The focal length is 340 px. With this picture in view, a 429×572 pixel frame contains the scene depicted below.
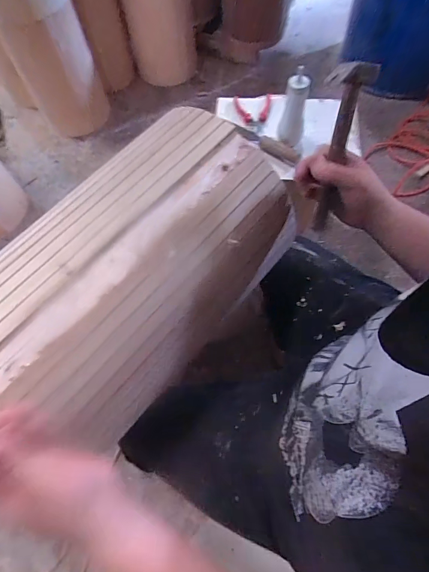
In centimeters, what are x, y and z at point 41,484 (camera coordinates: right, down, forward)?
(-14.4, 16.4, 28.6)

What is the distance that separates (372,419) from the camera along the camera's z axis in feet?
0.822

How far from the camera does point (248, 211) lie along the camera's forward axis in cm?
48.8

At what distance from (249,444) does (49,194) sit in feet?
4.951

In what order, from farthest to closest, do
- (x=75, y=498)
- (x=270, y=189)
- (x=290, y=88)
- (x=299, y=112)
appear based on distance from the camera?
(x=299, y=112) → (x=290, y=88) → (x=270, y=189) → (x=75, y=498)

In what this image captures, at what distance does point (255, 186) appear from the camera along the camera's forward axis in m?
0.493

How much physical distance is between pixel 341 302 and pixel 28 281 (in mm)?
474

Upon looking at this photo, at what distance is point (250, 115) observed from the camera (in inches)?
37.42

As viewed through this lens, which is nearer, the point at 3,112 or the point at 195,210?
the point at 195,210

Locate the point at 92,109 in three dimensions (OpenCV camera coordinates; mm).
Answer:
(-588, -852, 1664)

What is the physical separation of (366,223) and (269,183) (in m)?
0.146

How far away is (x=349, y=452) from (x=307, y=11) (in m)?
2.229

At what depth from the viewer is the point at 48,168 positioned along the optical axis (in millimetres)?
1545

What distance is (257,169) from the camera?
19.61 inches

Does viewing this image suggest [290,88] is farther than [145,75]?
No

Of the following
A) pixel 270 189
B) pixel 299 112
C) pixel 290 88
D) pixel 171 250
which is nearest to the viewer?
pixel 171 250

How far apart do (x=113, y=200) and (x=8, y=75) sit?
159.3cm

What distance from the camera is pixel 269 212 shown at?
1.656ft

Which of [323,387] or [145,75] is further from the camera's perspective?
[145,75]

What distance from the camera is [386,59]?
4.443 ft

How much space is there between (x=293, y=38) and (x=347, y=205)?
180.5 cm

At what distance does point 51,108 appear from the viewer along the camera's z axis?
1.680 meters

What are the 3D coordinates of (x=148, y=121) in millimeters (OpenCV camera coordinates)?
(-302, -757, 1588)
